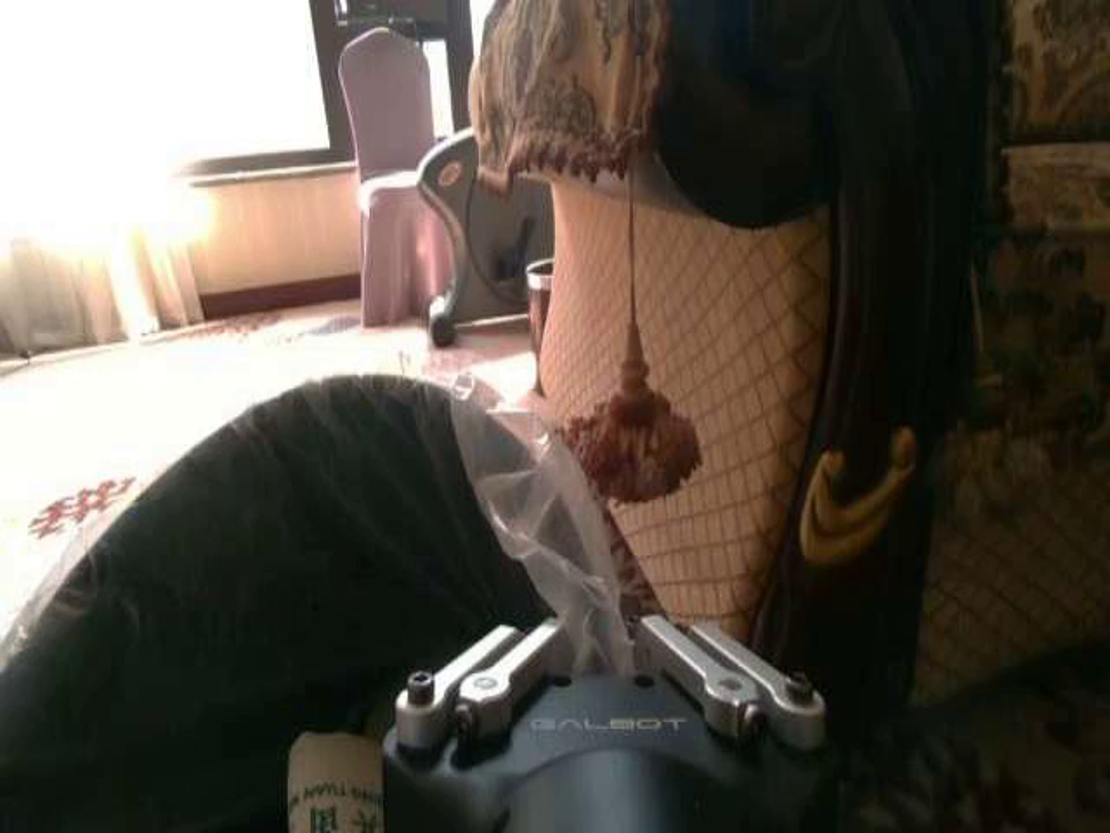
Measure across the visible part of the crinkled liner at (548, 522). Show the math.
Physical size: about 3.8 cm
Opposite edges: (503, 548), (594, 498)
Size in the image = sqrt((594 - 503)^2 + (548 - 498)^2) = 104 px
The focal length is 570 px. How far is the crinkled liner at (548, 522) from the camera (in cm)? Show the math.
Distance from the camera = focal length * physical size / size in the image = 570 * 3.8 / 104 = 20.8 cm
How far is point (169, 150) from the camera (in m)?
2.514
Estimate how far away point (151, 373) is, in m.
2.024
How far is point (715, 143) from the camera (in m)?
0.386
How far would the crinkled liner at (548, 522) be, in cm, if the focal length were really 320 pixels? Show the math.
Distance from the camera = focal length * physical size / size in the image = 320 * 3.8 / 104 = 11.7 cm
